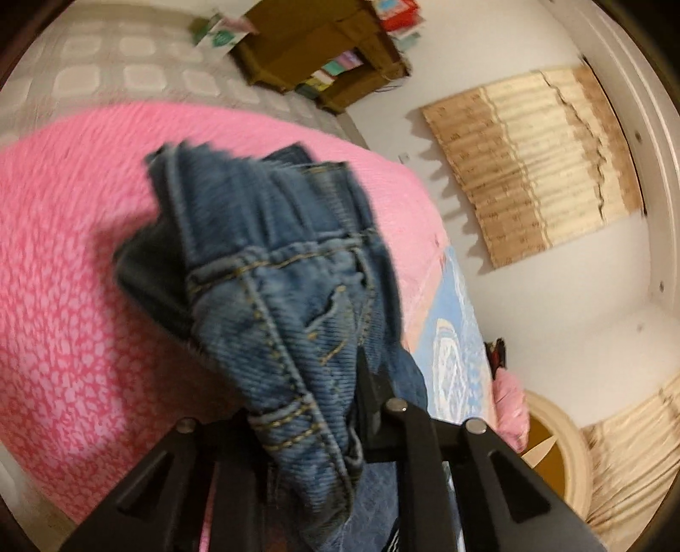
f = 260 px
Which is more close to camera, the spot at (114, 309) or the spot at (511, 199)? spot at (114, 309)
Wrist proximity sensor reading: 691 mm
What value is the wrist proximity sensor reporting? 691 mm
Where along the depth axis is the scalloped beige hanging seen at (531, 161), counting from the camera in inches? 57.1
Distance from camera: which is greater, the spot at (238, 280) or the spot at (540, 245)? spot at (540, 245)
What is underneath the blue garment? A pink patterned cover is underneath the blue garment.
The spot at (521, 187) or the jeans seen at (272, 297): which one is farther away from the camera? spot at (521, 187)
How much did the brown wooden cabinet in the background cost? I can't tell the cabinet's price from a photo.
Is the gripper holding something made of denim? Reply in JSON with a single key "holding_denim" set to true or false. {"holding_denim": true}
